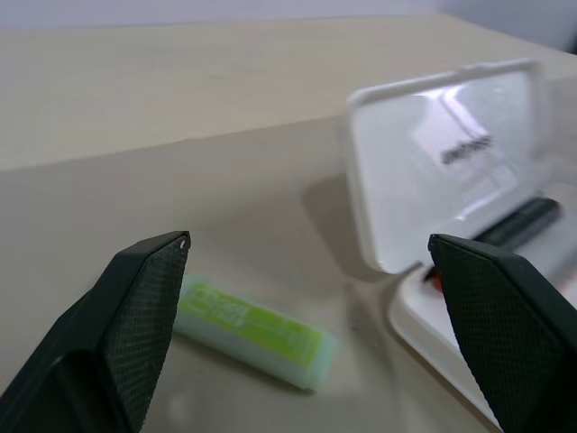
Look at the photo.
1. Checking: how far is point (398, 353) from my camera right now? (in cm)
Maybe 12.9 cm.
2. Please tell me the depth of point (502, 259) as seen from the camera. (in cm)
Estimated at 7.5 cm.
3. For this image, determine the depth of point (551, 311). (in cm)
About 6.2 cm from the camera.
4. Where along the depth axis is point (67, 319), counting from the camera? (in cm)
It's 6.1 cm away.
